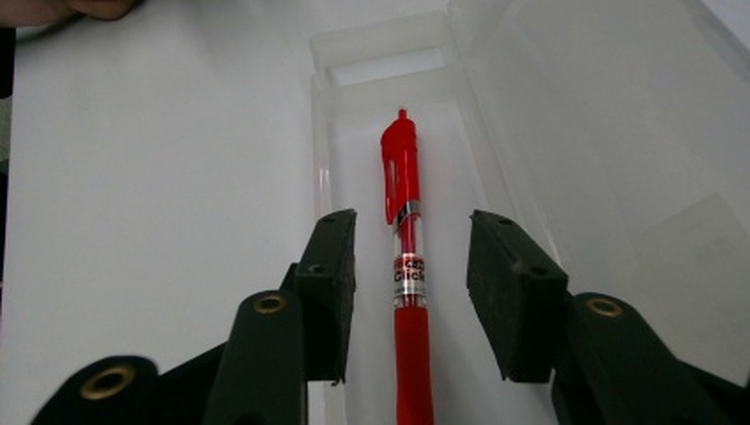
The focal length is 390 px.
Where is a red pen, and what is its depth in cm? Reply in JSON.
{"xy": [398, 137], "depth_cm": 17.0}
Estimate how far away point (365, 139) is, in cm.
18.7
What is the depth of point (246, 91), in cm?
21.7
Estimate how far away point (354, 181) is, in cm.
17.6
